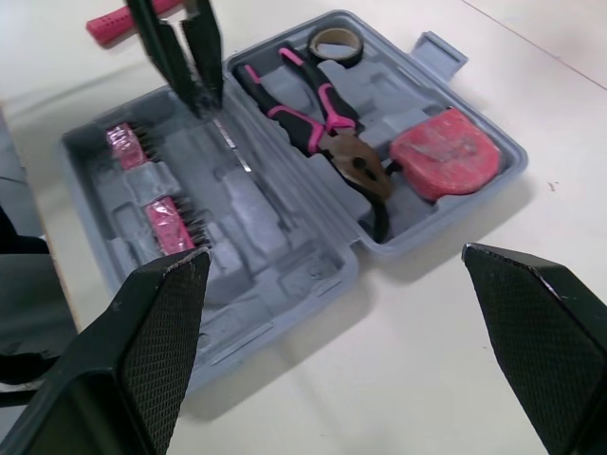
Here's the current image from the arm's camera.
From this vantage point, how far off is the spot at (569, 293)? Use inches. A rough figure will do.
3 in

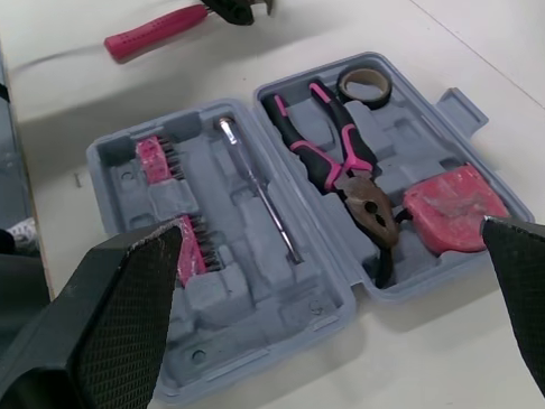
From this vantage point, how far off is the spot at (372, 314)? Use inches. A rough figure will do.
10 in

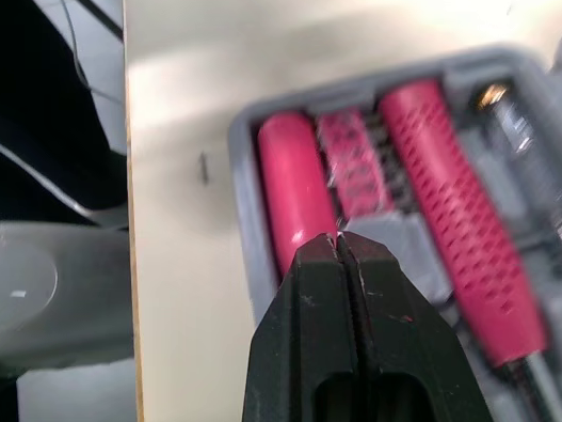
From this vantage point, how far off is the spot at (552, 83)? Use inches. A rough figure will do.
6 in

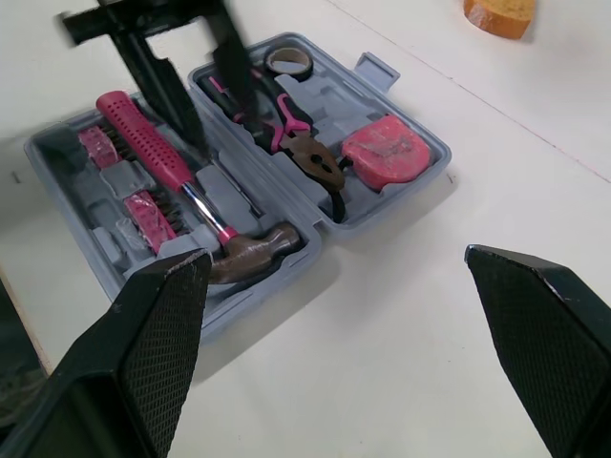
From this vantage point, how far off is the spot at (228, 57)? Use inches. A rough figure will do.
8 in

